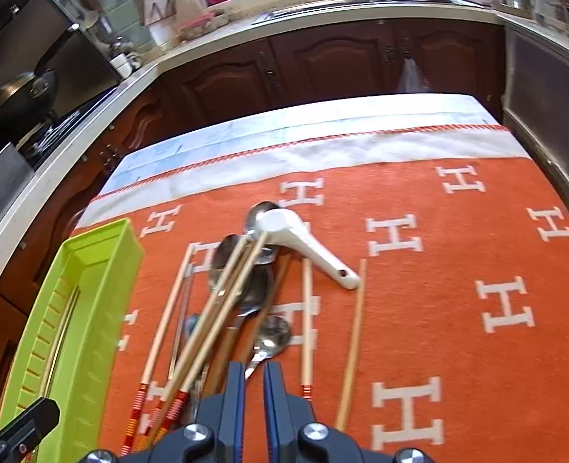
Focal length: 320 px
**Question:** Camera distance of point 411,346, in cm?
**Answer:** 19.1

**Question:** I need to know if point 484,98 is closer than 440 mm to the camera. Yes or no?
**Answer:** no

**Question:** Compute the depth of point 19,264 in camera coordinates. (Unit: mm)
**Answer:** 369

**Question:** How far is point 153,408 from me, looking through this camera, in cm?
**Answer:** 19.8

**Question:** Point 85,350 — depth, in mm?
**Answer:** 203

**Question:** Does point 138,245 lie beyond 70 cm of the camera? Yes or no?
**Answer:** no

